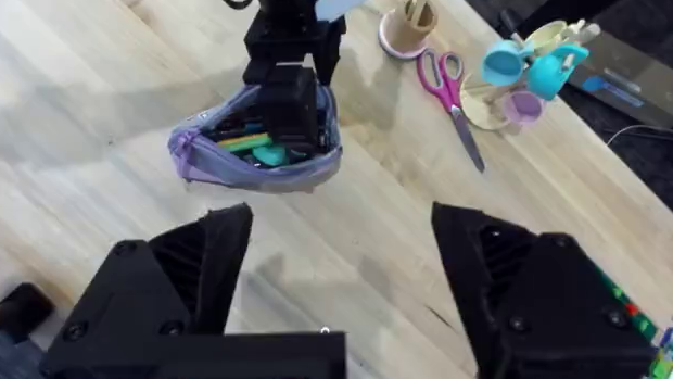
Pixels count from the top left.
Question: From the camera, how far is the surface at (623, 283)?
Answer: 25 inches

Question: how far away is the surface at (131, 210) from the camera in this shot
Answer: 20 inches

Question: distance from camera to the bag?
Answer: 18 inches

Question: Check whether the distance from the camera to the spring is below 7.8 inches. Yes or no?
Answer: I don't see the spring anywhere in the frame.

